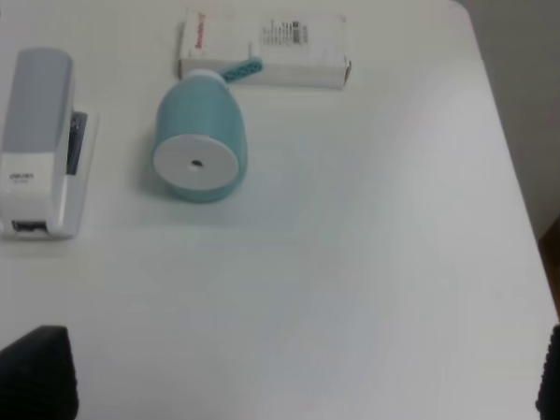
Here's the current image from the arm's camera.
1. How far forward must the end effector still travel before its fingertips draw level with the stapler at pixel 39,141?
About 288 millimeters, forward only.
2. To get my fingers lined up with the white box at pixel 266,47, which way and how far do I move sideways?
Looks like 20 millimeters left.
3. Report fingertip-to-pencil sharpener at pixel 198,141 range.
283 millimeters, roughly.
